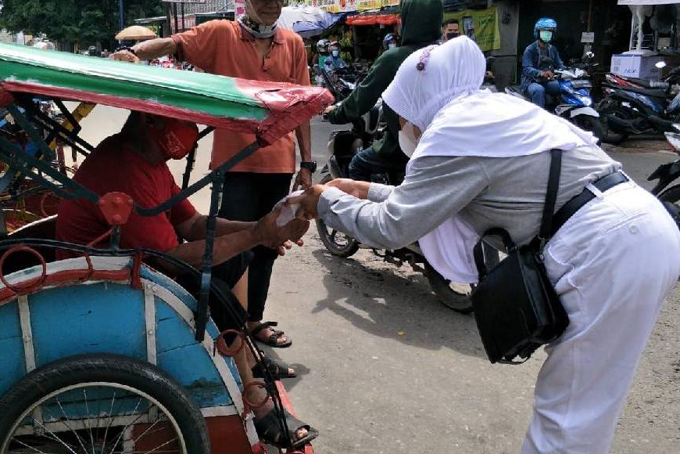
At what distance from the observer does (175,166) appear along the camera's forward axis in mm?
7461

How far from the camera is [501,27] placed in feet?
55.0

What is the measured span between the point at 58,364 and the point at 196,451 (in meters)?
0.50

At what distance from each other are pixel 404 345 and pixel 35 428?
2.38 meters

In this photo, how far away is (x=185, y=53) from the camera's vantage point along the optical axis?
12.4ft

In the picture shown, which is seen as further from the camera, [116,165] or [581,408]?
[116,165]

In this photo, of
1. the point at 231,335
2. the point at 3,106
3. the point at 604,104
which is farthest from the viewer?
the point at 604,104

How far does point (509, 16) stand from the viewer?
16752 millimetres

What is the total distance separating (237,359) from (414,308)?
7.53 feet

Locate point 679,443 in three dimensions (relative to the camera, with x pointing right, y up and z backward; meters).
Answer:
(1.48, -0.95, -3.31)

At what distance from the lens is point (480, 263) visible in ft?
8.06

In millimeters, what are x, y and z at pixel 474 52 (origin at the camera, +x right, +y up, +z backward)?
(414, 538, -2316)

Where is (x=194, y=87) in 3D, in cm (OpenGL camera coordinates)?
(-46, 44, -231)

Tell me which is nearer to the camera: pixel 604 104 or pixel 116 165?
pixel 116 165

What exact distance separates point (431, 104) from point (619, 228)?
0.67 metres

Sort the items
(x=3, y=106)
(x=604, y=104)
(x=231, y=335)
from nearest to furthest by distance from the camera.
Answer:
1. (x=3, y=106)
2. (x=231, y=335)
3. (x=604, y=104)

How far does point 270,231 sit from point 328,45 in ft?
57.9

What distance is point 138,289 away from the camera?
231 cm

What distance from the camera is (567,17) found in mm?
16914

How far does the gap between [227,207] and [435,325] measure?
5.16 ft

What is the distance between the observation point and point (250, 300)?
3.98m

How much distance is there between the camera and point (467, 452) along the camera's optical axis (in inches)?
125
